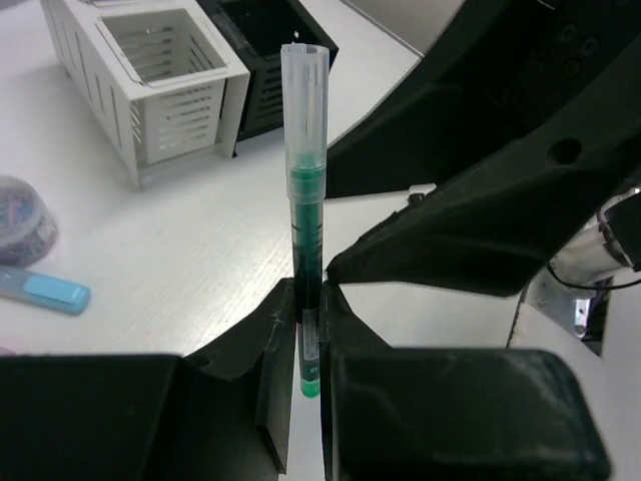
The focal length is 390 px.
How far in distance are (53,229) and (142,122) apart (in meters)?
0.128

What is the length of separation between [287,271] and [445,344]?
193 mm

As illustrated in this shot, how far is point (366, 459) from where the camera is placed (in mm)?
31

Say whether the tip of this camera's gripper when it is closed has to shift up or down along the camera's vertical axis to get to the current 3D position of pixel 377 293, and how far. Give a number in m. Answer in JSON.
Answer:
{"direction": "down", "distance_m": 0.036}

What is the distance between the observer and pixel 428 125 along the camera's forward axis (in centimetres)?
16.2

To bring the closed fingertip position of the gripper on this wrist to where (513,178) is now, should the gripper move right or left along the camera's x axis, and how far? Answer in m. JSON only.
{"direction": "right", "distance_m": 0.063}

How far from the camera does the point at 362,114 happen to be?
55.4cm

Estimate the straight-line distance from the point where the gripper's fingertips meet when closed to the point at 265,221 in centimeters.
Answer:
28.8

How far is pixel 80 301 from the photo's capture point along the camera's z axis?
32.4 cm

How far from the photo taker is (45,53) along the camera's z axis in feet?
1.413

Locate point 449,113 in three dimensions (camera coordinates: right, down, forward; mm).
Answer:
(52, -54, 161)

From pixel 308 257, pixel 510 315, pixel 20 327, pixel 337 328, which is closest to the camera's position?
pixel 337 328

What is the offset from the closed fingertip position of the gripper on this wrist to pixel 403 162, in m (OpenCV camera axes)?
(0.041, -0.053, 0.023)

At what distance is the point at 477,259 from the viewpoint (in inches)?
5.89

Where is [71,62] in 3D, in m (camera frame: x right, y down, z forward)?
(-0.249, -0.181, 0.383)

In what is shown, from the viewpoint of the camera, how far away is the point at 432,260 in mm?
145

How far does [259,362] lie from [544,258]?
0.120 meters

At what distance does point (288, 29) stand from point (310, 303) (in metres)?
0.378

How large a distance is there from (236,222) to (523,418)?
1.319 feet

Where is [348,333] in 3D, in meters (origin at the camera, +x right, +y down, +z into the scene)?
(0.006, 0.021, 0.093)

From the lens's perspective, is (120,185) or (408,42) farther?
(408,42)

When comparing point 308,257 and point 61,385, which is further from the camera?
point 308,257

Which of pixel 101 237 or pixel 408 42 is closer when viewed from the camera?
pixel 101 237

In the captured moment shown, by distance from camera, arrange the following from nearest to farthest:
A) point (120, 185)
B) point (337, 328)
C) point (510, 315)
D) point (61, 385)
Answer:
point (61, 385)
point (337, 328)
point (120, 185)
point (510, 315)

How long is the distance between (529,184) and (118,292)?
1.124 ft

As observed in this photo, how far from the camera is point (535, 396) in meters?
0.033

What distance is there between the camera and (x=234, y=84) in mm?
350
